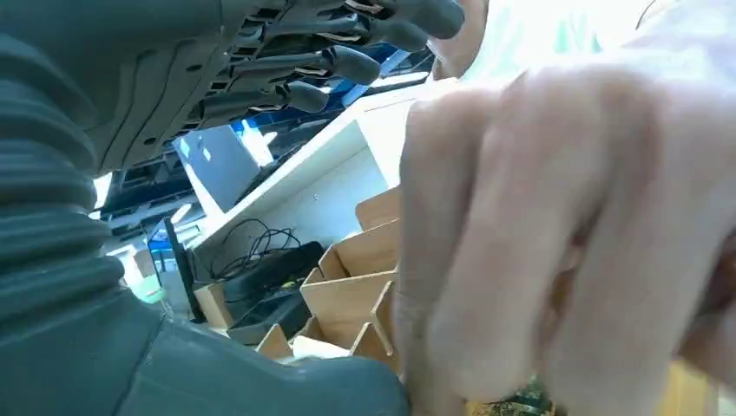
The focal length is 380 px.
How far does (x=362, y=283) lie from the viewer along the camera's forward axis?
0.220 metres

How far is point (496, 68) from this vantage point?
0.731 metres

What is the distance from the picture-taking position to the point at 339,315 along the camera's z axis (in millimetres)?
248

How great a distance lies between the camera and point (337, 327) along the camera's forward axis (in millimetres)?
255

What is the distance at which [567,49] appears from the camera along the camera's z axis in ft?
2.153

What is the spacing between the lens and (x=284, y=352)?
24.9 cm

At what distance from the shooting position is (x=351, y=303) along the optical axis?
9.25 inches

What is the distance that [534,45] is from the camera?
687 mm
